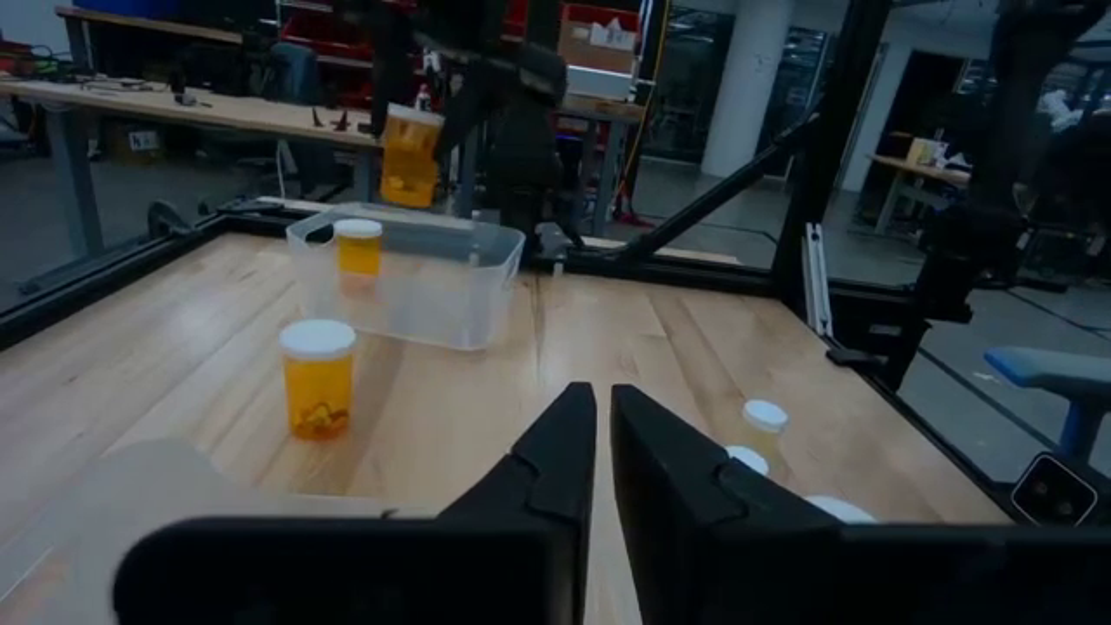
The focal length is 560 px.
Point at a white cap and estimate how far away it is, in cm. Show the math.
Location: (318, 339)
Edge pixels: (280, 340), (354, 340)
Apparent size = 354 - 280 = 74 px
True size ≈ 4.3 cm
Depth = focal length * true size / apparent size = 560 * 4.3 / 74 = 32.5 cm
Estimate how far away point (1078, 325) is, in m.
3.64
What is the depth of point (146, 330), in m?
0.47
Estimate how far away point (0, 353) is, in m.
0.41
